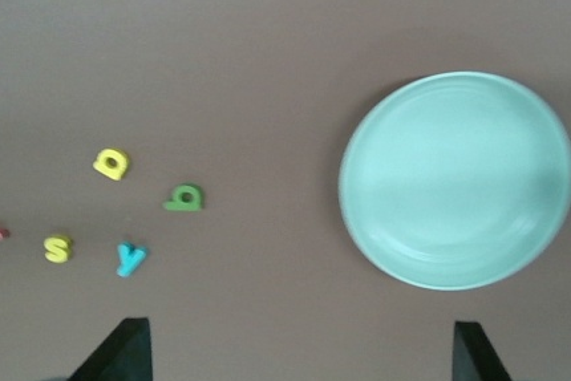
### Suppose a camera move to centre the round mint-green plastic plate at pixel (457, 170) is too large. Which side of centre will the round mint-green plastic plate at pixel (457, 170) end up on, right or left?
Left

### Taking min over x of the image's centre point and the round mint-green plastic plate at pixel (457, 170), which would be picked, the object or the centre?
The centre

